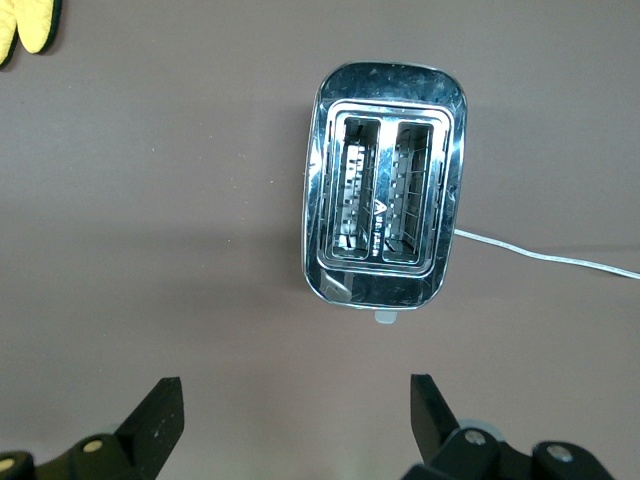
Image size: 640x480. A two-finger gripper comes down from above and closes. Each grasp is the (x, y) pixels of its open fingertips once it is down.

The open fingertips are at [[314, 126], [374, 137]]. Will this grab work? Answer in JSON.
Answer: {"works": false, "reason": "too_narrow"}

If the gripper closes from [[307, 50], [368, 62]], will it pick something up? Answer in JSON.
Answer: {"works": false, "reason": "finger_hits_object"}

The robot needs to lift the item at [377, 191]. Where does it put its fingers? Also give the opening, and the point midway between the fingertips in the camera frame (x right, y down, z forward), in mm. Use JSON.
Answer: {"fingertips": [[346, 203], [412, 200]], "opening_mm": 71, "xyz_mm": [61, -42, 416]}

